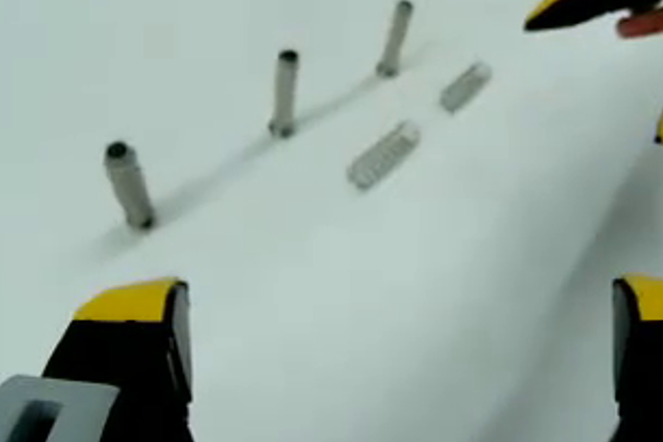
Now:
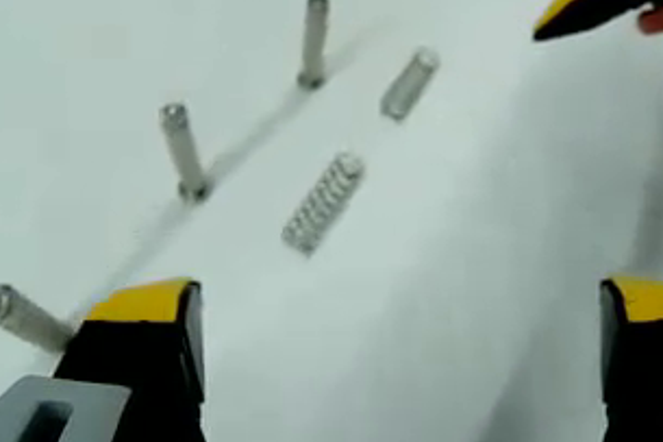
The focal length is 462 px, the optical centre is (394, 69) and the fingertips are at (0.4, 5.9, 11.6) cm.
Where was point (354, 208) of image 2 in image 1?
[406, 167]
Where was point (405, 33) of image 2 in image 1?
[467, 48]
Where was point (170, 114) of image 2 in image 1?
[282, 56]
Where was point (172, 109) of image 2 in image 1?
[284, 54]
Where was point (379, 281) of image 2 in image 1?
[417, 241]
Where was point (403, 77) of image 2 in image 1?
[460, 80]
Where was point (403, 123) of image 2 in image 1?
[455, 115]
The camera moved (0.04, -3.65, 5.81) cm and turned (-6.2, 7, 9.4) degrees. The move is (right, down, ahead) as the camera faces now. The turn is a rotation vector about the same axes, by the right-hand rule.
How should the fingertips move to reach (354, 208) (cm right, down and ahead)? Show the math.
In image 1: (406, 167)
Lens distortion: small
Corrected for the turn = (406, 167) rotated by (6.2, -7, -9.4) degrees = (361, 117)
Shift in y = 117 - 208 = -91 px
Pixels from centre = 117 - 69 = 48 px
Depth = (focal length * move down - pixels from centre * move ahead) / shift = (462 * (-3.65) - 48 * 5.81) / (-91) = (-1686.3 - 278.88) / (-91) = -1965.18 / (-91) = 21.6 cm
Right of the camera: about -1.9 cm
Down from the camera: about 6.7 cm
Offset = (right, down, depth) - fingertips = (-1.9, 6.7, 21.6) - (0.4, 5.9, 11.6) = (-2.3, 0.8, 10.0) cm
Between the fingers? no
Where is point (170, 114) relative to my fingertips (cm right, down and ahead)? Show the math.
In image 1: (282, 56)
Lens distortion: noticeable, but triangulation still works here
Corrected for the turn = (282, 56) rotated by (6.2, -7, -9.4) degrees = (214, 28)
Shift in y = 28 - 114 = -86 px
Pixels from centre = 28 - 69 = -41 px
Depth = (focal length * move down - pixels from centre * move ahead) / shift = (462 * (-3.65) - (-41) * 5.81) / (-86) = (-1686.3 - (-238.21)) / (-86) = -1448.09 / (-86) = 16.8 cm
Right of the camera: about -8.8 cm
Down from the camera: about 1.8 cm
Offset = (right, down, depth) - fingertips = (-8.8, 1.8, 16.8) - (0.4, 5.9, 11.6) = (-9.2, -4.1, 5.2) cm
Between the fingers? no
